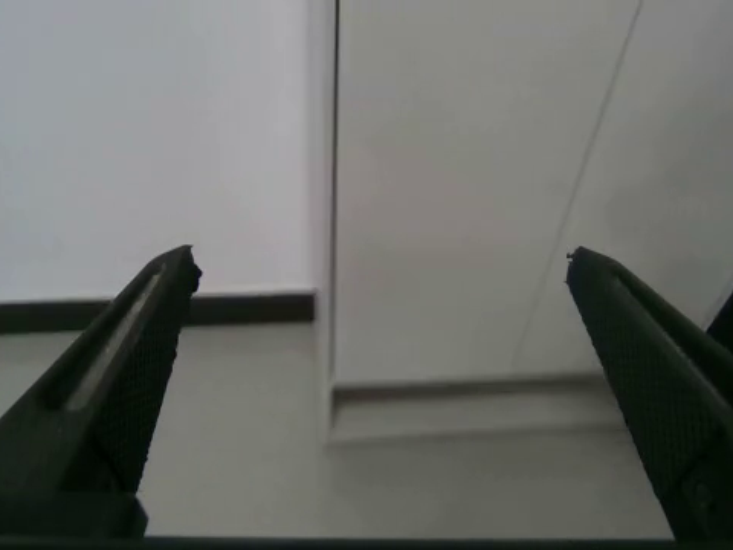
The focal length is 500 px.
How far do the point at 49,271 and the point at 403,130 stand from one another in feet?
2.34

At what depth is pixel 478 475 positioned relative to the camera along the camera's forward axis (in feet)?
2.57

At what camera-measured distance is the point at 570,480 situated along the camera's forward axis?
0.79 meters

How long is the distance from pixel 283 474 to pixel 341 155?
0.51 metres

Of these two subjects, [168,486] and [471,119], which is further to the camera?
[168,486]

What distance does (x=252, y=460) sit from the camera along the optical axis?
765 millimetres

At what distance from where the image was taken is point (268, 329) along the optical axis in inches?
38.06

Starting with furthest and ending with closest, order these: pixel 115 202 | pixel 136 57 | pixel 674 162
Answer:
1. pixel 115 202
2. pixel 136 57
3. pixel 674 162

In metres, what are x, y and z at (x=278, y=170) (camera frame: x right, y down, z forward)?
(-0.148, -0.172, 0.814)

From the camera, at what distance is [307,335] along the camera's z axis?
0.96 m

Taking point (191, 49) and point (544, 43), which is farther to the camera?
point (191, 49)

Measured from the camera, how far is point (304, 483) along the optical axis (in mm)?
745

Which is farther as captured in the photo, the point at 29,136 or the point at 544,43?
the point at 29,136

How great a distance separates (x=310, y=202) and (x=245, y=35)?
26.5 centimetres

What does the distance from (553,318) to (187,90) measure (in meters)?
0.62

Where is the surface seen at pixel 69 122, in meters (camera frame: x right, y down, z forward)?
(-0.448, -0.229, 0.723)

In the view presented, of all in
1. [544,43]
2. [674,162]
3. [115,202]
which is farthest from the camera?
[115,202]

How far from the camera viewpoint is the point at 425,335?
2.210ft

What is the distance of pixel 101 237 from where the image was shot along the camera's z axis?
2.735 feet

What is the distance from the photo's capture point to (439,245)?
586mm

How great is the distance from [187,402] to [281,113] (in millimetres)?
504

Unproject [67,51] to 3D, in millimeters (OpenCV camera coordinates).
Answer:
(-419, -313, 672)

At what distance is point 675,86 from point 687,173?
11.1 cm
